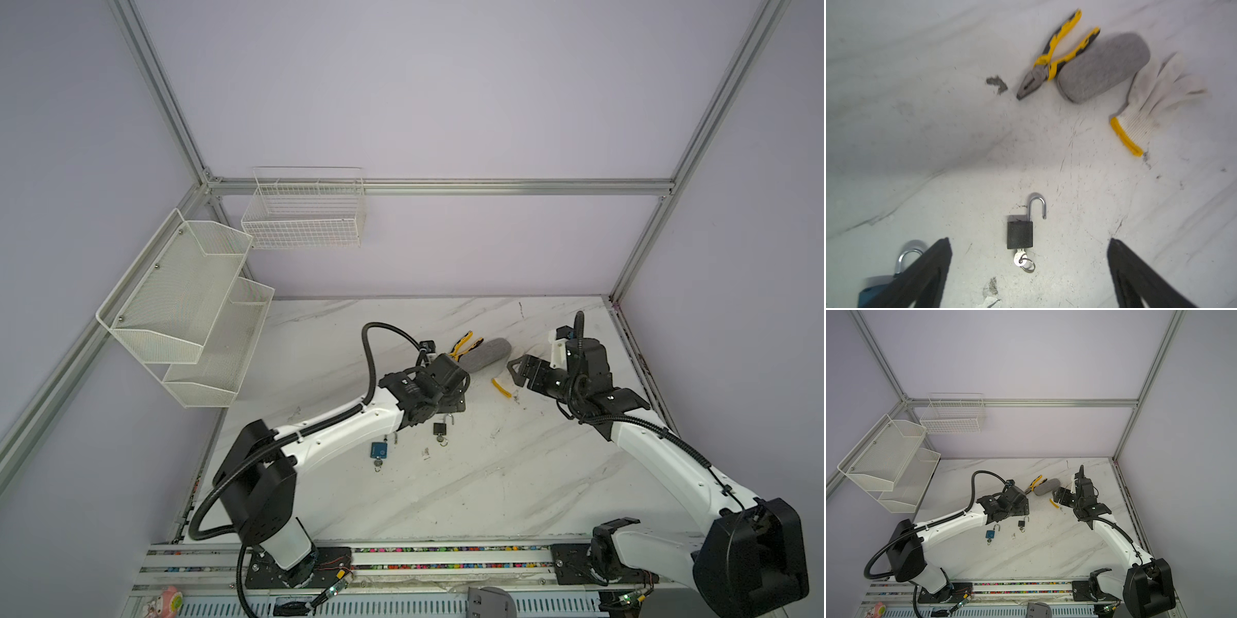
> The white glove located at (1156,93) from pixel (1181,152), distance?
4 inches.
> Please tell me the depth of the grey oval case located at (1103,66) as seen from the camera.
10 inches.
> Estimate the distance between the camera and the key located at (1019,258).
9 inches.
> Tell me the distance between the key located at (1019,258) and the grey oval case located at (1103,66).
10 inches.
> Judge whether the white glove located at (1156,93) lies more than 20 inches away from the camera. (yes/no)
No.
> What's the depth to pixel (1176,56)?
12 inches.
